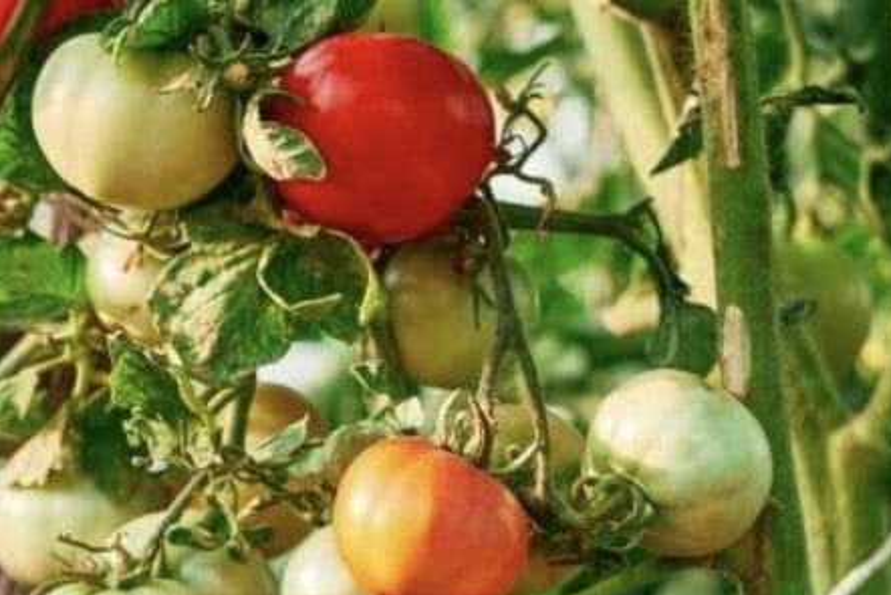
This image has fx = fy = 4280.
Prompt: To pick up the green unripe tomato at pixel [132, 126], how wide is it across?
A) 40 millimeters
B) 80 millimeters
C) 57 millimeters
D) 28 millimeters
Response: C) 57 millimeters

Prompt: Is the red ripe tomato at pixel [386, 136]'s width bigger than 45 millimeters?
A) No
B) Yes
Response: B) Yes

